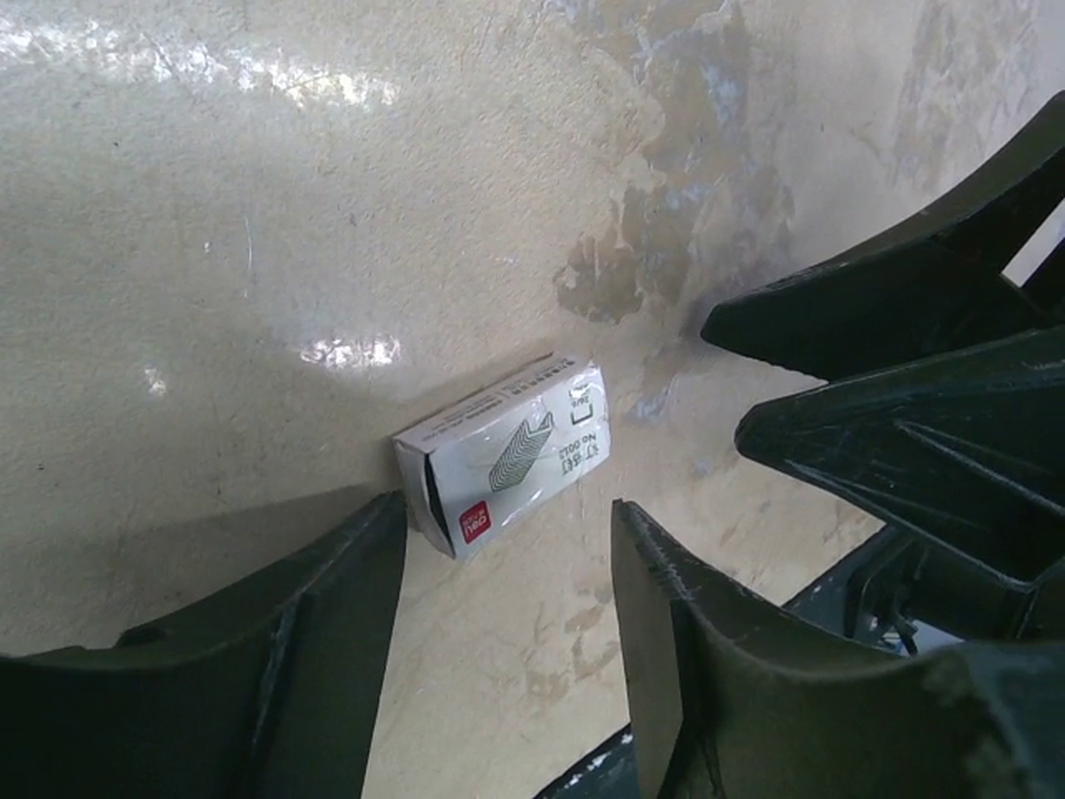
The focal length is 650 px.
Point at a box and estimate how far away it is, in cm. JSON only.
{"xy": [493, 456], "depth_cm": 15.5}
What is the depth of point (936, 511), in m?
0.17
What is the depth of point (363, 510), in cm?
12.9
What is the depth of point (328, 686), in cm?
8.9
